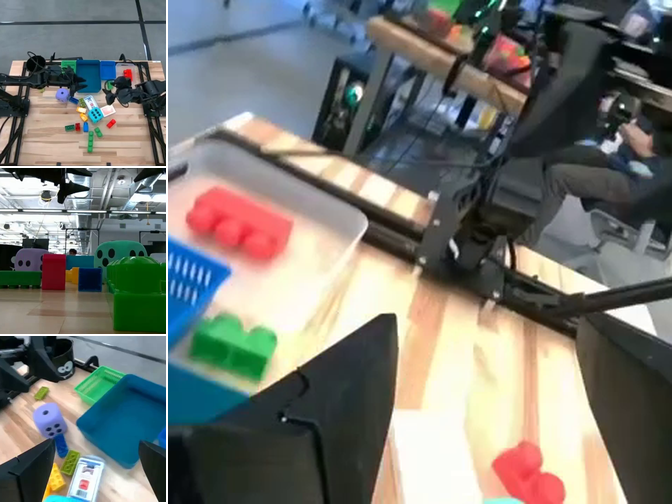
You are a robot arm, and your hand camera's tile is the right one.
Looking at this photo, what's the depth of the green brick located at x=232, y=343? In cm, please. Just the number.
37.0
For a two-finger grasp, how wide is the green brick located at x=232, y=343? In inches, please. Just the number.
1.7
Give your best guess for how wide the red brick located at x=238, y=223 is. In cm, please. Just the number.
6.4
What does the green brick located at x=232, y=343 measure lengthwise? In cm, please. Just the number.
6.4
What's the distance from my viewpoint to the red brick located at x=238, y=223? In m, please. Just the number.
0.480
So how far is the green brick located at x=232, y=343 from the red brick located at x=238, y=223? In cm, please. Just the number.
16.1
